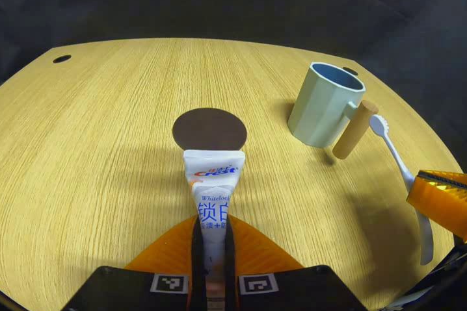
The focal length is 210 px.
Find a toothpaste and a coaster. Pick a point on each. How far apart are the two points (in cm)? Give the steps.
Toothpaste: at (213, 187), depth ≈ 14.2 cm
Coaster: at (209, 129), depth ≈ 28.7 cm
Difference in the image plane ≈ 4.8 cm
Depth difference = 28.7 − 14.2 = 14.5 cm
Distance = √(difference in the image plane² + depth difference²) = √(4.8² + 14.5²) = 15.3 cm
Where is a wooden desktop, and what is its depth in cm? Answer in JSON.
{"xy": [56, 164], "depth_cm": 21.0}
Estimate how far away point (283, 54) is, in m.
0.607
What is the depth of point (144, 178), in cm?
21.4
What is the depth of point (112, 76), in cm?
39.3
